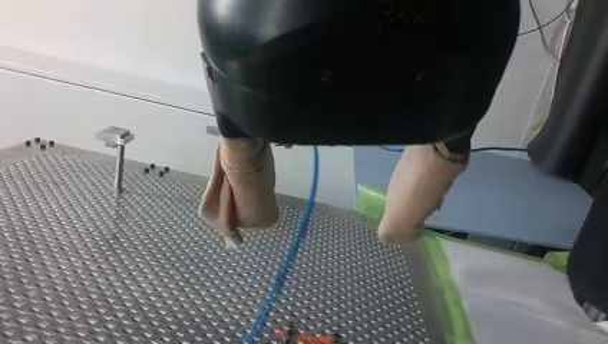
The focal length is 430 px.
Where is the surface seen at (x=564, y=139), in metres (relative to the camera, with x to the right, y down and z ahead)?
(0.724, -0.130, 1.241)

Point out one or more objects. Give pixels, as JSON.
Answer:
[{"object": "blue cable", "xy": [290, 258]}]

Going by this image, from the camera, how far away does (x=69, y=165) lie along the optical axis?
0.82m

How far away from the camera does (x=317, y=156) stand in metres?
1.29

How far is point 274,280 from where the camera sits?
0.61 metres

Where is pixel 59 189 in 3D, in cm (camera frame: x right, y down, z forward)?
(-41.4, 0.7, 72.5)

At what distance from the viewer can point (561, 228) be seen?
0.98m

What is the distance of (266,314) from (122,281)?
180 mm

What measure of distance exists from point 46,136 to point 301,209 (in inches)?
37.55

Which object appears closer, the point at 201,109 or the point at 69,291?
the point at 69,291

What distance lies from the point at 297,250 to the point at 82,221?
1.070 ft

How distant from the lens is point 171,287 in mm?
546

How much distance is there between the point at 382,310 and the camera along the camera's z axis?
1.964 feet

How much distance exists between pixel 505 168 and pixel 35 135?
1.41 m

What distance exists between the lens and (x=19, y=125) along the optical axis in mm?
1348

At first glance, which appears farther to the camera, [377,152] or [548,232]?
[377,152]

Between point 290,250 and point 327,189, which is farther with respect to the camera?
point 327,189

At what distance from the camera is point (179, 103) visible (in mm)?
1319
